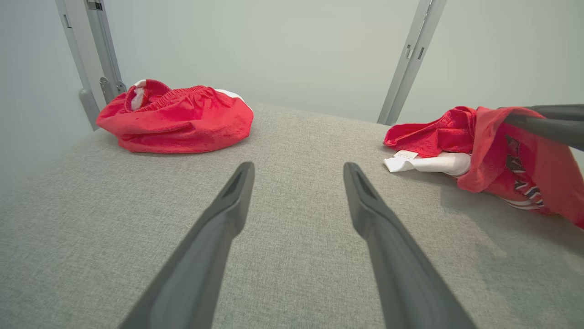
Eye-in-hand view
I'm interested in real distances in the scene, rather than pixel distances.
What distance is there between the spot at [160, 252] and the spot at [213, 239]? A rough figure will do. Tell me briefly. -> 16 cm
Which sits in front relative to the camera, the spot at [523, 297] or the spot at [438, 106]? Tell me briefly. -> The spot at [523, 297].
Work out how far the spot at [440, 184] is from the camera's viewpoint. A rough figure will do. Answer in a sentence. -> The camera is 30 cm from the spot at [440, 184].
